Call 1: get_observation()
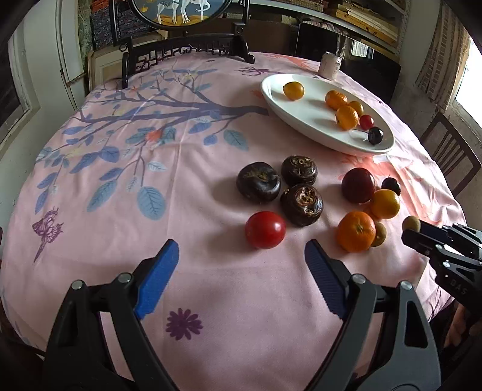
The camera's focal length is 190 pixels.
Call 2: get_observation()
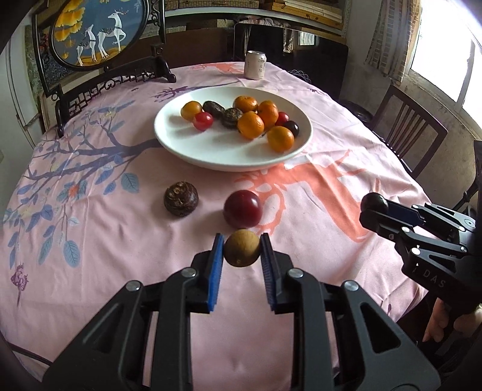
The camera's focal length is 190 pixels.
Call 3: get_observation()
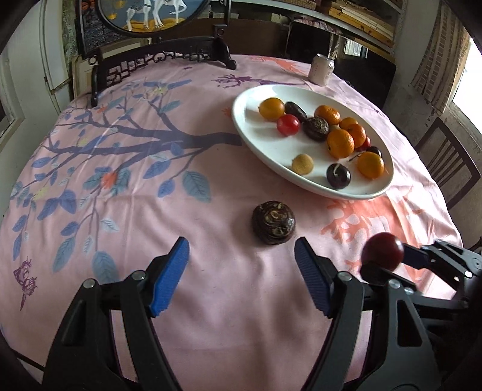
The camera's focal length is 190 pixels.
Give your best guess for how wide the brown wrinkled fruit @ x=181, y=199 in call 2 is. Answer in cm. 4.0
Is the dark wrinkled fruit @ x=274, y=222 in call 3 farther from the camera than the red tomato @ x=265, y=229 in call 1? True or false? True
